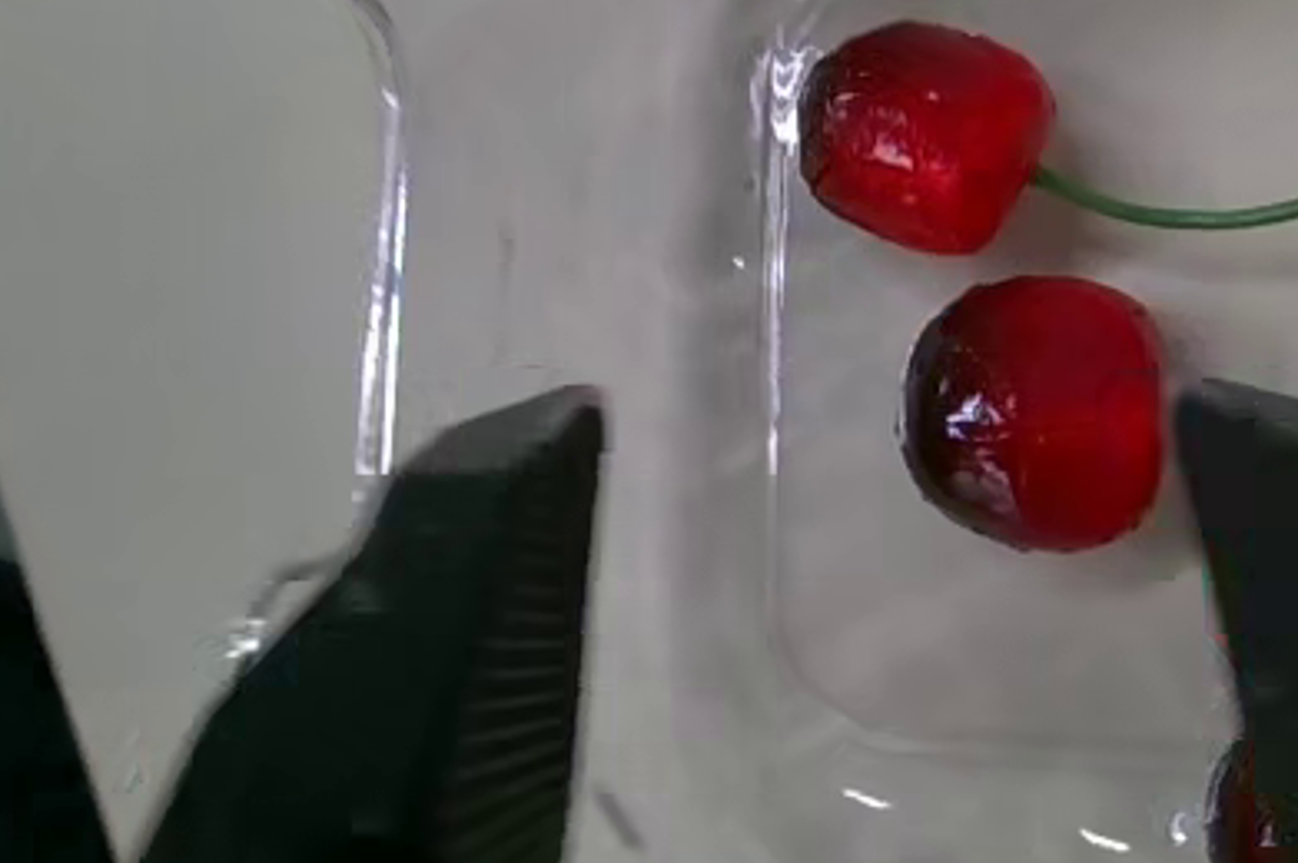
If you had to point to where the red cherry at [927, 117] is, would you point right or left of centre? right
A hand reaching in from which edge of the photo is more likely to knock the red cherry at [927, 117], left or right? right
